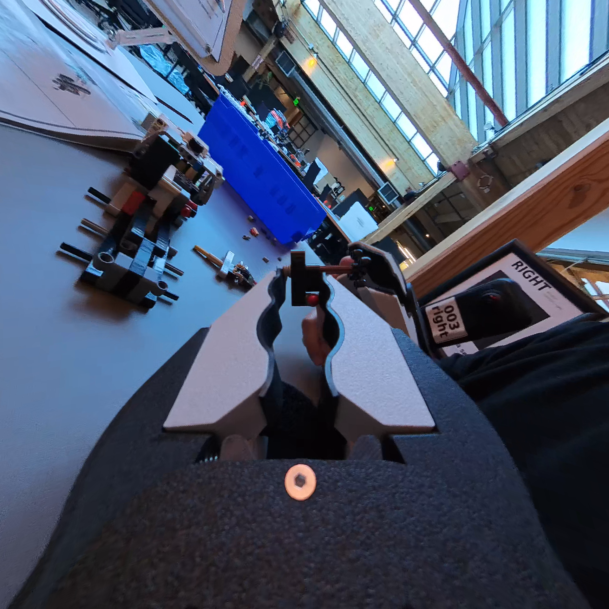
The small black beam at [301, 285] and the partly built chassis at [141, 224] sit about 13 cm from each other.
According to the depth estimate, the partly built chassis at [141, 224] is 18 cm from the camera.
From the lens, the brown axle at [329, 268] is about 14 cm away.
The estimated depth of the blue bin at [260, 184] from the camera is 50 cm.
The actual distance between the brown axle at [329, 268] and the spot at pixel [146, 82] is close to 66 cm.
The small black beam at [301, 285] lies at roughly 14 cm from the camera.
